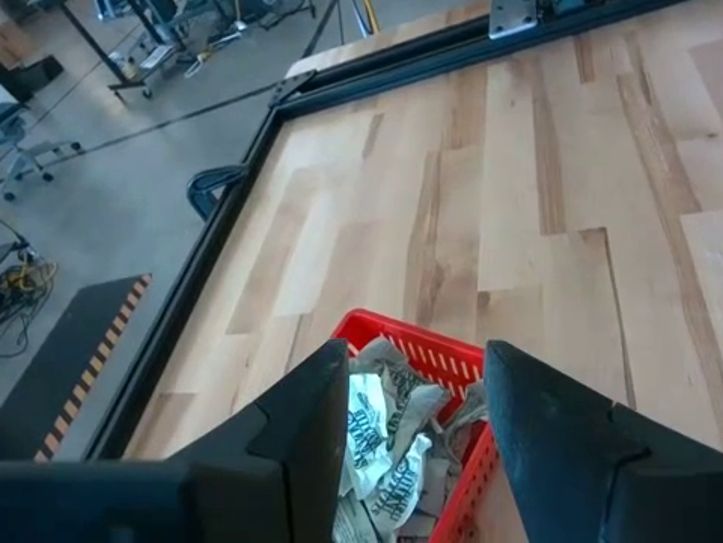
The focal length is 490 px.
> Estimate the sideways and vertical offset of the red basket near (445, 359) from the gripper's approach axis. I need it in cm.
right: 2.8, down: 7.7
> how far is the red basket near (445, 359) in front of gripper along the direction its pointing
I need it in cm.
13.6
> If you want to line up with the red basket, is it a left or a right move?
right
